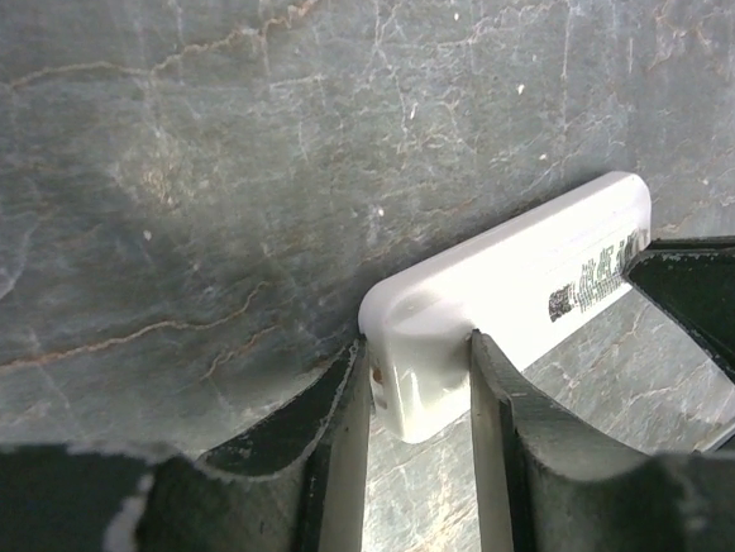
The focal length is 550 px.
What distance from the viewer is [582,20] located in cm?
17.6

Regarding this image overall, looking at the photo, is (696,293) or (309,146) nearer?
(309,146)

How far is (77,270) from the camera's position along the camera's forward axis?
10.8 cm

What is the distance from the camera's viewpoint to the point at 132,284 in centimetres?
11.4

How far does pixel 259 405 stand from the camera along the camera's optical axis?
0.457 ft

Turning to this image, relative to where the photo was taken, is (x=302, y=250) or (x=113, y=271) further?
(x=302, y=250)

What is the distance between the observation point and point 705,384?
1.116 feet

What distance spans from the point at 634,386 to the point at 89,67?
0.270 m

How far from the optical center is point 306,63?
12.4 cm

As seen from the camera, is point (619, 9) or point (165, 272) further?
point (619, 9)

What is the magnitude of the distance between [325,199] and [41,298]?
6.2cm

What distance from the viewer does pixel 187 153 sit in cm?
11.4

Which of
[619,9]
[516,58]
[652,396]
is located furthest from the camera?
[652,396]

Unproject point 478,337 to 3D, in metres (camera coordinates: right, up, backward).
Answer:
(0.029, -0.016, -0.141)

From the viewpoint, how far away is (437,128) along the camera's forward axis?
150 mm

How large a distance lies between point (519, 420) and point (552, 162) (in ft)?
0.409

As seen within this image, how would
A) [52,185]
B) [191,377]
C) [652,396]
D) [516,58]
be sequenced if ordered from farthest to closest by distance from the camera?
[652,396] > [516,58] > [191,377] > [52,185]

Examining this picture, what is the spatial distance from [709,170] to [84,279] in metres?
0.284

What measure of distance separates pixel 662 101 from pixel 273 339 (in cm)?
19.3

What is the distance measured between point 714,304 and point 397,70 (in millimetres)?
122

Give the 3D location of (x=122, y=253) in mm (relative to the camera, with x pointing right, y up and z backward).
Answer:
(-47, 4, -112)

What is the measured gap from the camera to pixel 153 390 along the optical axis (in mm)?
122

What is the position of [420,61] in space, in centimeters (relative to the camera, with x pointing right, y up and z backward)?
(1.4, 5.6, -14.2)
